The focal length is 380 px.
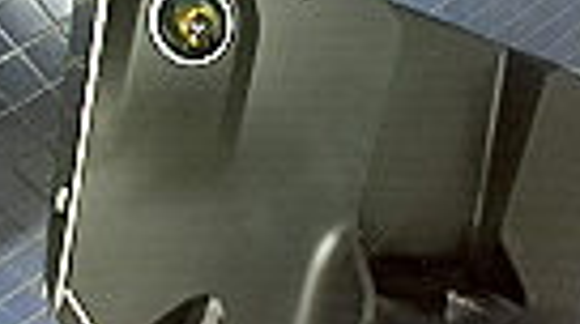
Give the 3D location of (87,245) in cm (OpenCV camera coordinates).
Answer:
(-13.7, 5.7, 24.9)

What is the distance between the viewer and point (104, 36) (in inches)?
8.94

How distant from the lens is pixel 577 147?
0.46 metres

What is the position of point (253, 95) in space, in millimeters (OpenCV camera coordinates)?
(-27, -48, 279)

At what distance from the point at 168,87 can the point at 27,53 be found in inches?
12.95

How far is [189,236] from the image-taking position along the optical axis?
28.0 centimetres

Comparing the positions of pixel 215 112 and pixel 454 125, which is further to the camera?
pixel 454 125

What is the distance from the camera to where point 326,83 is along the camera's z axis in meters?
0.31

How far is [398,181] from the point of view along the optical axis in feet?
1.32

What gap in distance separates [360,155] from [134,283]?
206mm

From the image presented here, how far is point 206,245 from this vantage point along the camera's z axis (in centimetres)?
28.7

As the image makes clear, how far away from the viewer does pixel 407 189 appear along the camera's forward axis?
40.8 centimetres

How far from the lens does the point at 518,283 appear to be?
42.5 cm

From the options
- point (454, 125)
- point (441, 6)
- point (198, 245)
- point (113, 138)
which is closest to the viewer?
point (113, 138)

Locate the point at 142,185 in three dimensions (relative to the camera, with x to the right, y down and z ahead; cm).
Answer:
(-10.1, 1.6, 25.7)

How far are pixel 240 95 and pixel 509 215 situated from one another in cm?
33.9

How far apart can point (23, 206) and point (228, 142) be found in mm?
407

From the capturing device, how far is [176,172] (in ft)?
0.87

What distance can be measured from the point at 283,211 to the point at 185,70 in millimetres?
133

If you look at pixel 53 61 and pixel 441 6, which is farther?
pixel 441 6

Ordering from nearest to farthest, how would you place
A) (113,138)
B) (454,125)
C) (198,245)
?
(113,138), (198,245), (454,125)

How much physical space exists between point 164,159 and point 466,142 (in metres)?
0.33

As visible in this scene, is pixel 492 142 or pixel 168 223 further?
pixel 492 142
